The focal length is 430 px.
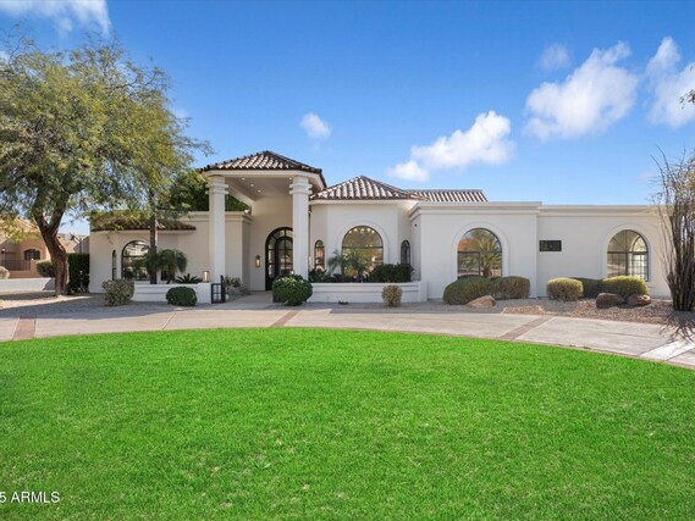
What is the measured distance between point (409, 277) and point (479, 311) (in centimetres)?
476

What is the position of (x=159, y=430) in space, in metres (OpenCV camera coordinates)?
(-2.02, 1.83, 4.76)

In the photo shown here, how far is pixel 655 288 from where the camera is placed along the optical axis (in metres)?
19.1

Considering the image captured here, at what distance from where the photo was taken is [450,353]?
321 inches

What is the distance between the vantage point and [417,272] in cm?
1985

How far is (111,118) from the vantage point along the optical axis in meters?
17.6

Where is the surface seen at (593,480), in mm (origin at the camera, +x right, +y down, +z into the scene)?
(2112, 1890, 3665)

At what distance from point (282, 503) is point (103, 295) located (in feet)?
72.3

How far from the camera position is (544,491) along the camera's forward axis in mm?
3507

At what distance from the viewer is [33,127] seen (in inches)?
644

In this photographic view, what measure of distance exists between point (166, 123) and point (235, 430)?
18.2m

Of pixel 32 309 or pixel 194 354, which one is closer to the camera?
pixel 194 354

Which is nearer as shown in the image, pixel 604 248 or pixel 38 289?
pixel 604 248

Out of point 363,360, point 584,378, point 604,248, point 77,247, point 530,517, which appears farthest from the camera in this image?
point 77,247

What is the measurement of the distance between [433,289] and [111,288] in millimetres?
13032

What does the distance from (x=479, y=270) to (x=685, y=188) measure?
7918 mm

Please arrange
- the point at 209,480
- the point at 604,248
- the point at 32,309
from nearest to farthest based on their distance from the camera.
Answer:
1. the point at 209,480
2. the point at 32,309
3. the point at 604,248

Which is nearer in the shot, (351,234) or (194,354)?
(194,354)

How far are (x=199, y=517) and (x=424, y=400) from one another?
10.1 ft

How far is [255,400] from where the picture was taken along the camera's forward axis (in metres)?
5.57

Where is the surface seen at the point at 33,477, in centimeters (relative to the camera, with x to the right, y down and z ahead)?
(-270, 188, 385)

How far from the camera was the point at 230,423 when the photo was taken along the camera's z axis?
487 cm

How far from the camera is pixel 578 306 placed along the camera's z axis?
14761 mm
